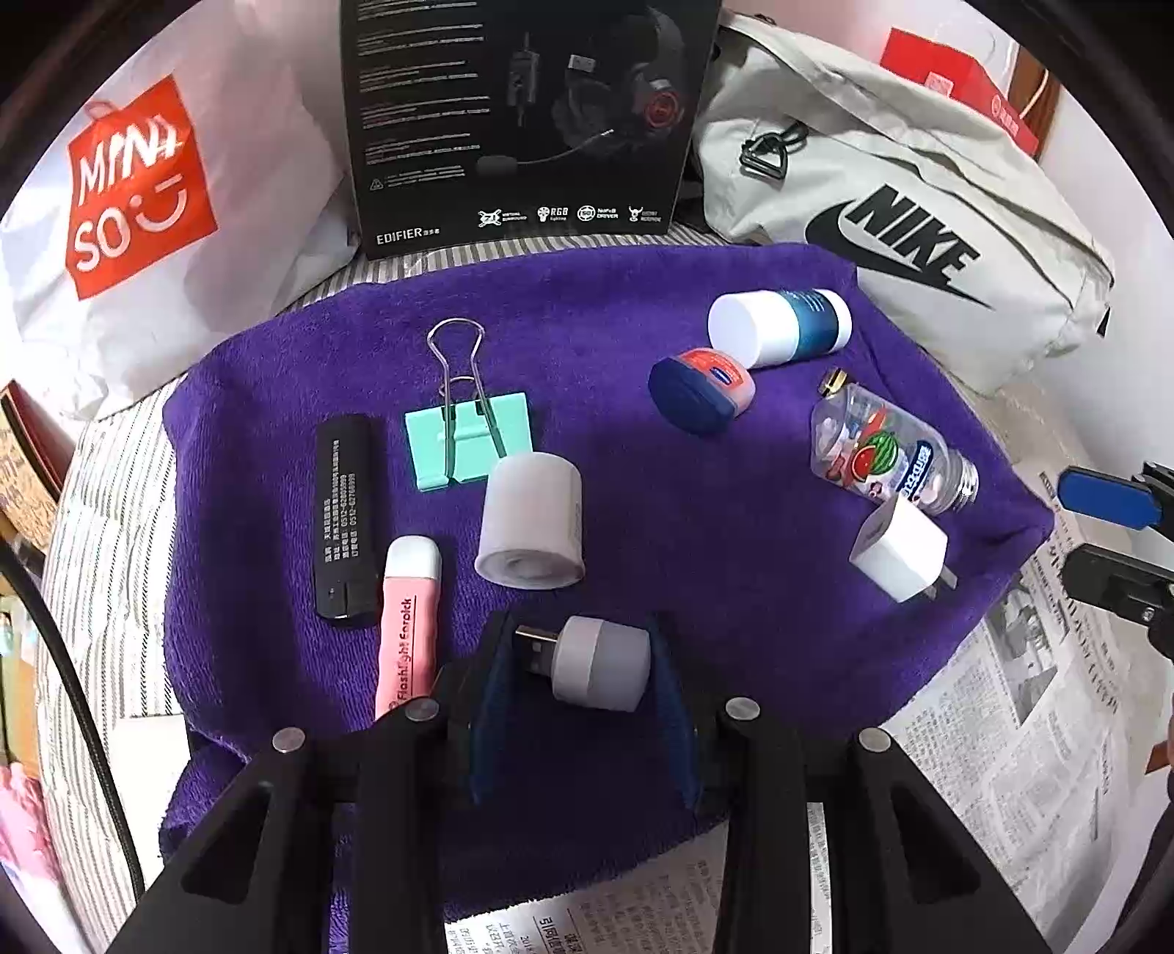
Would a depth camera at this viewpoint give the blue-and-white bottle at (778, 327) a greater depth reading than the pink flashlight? yes
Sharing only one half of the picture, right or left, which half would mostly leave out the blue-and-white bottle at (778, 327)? left
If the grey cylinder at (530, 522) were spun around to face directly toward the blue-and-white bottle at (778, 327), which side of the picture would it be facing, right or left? right
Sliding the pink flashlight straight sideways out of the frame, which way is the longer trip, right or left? right
